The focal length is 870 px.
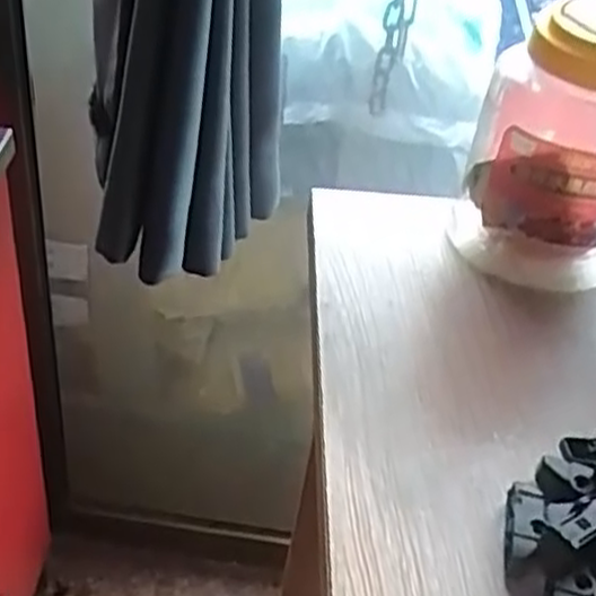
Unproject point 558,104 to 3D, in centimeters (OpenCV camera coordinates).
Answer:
(17.1, -12.7, 58.2)

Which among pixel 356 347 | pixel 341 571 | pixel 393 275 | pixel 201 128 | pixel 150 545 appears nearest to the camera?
pixel 341 571

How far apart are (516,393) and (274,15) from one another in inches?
15.55

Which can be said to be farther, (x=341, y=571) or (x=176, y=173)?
(x=176, y=173)

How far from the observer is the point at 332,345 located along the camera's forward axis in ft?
1.713

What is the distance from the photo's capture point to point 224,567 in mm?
1226

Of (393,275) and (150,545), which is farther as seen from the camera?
(150,545)

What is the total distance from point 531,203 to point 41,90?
502 mm

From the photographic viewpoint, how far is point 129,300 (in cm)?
123.9

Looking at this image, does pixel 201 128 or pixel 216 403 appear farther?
pixel 216 403

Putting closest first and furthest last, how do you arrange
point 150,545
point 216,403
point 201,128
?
1. point 201,128
2. point 150,545
3. point 216,403

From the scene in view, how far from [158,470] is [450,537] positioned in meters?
1.071

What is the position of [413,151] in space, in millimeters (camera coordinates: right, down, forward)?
(148, -188, 1128)

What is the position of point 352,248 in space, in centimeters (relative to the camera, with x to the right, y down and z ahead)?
(3.7, -3.4, 60.0)

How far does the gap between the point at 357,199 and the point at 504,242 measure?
0.110m

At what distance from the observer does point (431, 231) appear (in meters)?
0.622

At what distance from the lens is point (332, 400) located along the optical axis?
0.486 m

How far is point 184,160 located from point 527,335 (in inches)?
13.88

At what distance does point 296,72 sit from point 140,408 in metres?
0.582

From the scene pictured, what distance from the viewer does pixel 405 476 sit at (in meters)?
0.454

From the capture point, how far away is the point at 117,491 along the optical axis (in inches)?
56.82

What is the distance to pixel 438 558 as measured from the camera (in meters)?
0.417

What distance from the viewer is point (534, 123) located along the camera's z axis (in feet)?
1.920
